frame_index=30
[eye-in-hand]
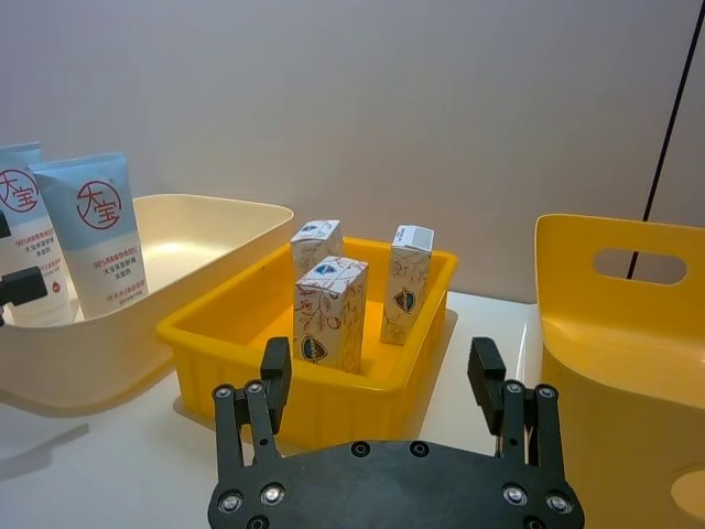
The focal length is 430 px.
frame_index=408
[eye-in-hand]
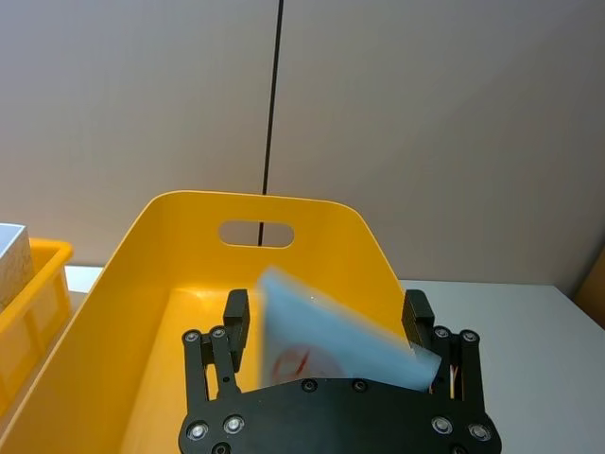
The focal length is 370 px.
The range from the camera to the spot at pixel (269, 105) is 0.368 metres.
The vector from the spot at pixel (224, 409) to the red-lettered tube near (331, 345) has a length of 0.045 metres.
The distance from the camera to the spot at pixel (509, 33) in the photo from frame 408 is 0.355 metres.
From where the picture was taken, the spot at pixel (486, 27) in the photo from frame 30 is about 0.424 metres away.
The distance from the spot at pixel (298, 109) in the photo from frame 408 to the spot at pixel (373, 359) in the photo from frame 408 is 0.293 metres.
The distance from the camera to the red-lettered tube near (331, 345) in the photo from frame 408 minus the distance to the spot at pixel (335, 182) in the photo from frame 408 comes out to -0.274 metres.
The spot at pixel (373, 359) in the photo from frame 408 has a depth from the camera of 0.132 metres.
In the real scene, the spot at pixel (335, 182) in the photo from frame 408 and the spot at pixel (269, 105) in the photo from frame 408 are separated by 0.108 metres, point to point.
